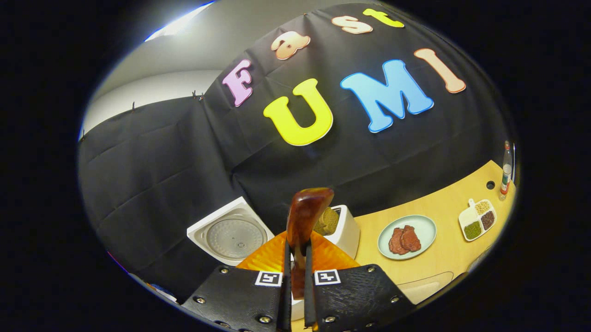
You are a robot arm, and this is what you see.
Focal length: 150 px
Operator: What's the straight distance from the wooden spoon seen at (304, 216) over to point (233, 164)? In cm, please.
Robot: approximately 106.8 cm
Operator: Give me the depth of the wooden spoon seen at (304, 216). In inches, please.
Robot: approximately 3.5 in
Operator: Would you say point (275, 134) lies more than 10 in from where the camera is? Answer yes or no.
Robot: yes
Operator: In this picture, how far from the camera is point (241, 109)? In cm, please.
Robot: approximately 83.6 cm
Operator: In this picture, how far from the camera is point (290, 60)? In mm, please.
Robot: approximately 589 mm
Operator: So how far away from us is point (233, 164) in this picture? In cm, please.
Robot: approximately 104.1 cm
